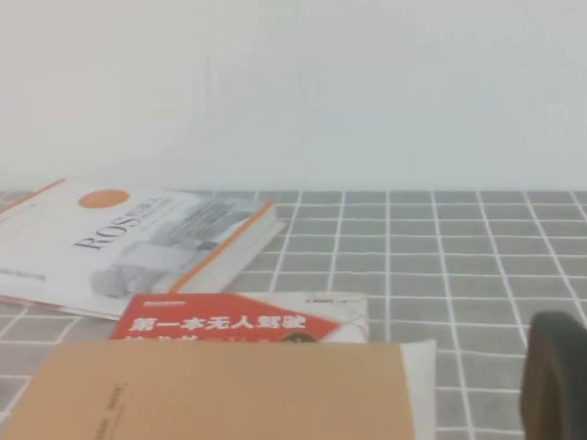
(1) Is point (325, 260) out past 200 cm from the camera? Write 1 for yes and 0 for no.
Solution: 0
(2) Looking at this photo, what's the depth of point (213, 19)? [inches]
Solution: Maybe 26.6 in.
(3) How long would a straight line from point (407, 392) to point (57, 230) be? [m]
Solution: 0.408 m or so.
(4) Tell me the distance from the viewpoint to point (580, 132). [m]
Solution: Maybe 0.692 m.
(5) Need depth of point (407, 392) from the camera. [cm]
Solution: Around 38.4 cm.
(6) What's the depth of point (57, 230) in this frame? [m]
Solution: About 0.665 m from the camera.
